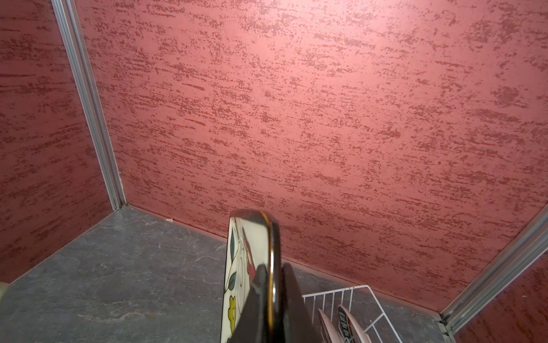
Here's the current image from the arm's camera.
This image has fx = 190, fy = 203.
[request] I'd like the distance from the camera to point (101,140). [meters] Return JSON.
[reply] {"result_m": 0.644}
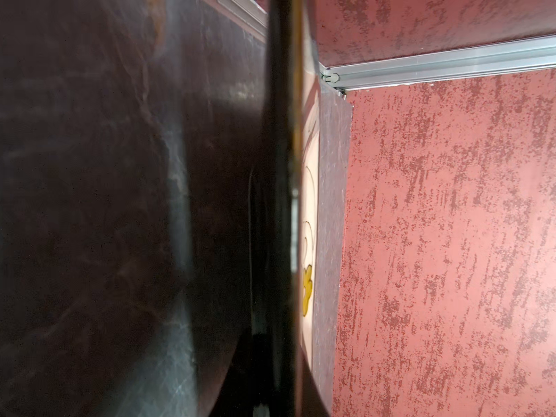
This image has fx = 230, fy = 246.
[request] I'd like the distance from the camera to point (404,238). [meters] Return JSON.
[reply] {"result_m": 0.464}
